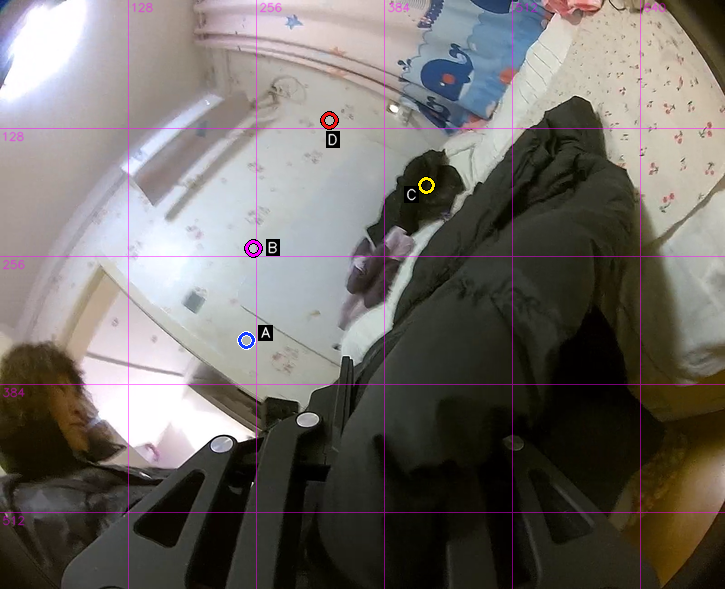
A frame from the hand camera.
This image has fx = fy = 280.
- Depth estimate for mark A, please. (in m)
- 1.20 meters
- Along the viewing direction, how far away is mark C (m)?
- 1.14 meters
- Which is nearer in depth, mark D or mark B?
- mark B
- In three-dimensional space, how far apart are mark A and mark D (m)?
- 1.55 meters
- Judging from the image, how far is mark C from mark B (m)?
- 0.90 meters
